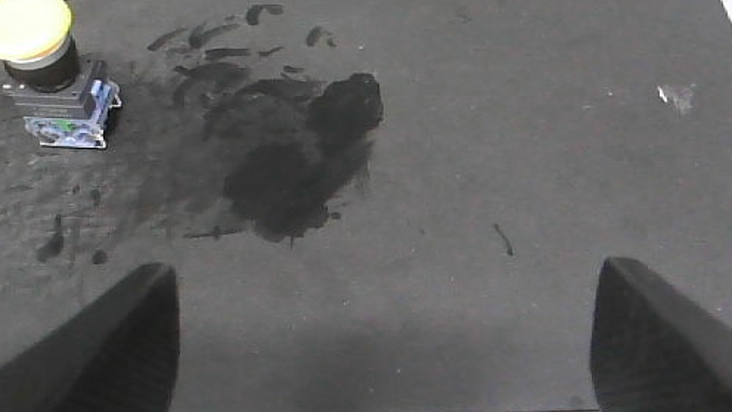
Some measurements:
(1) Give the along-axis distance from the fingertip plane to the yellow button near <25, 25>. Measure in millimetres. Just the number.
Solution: 210
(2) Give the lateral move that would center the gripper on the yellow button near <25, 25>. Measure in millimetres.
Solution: left 152
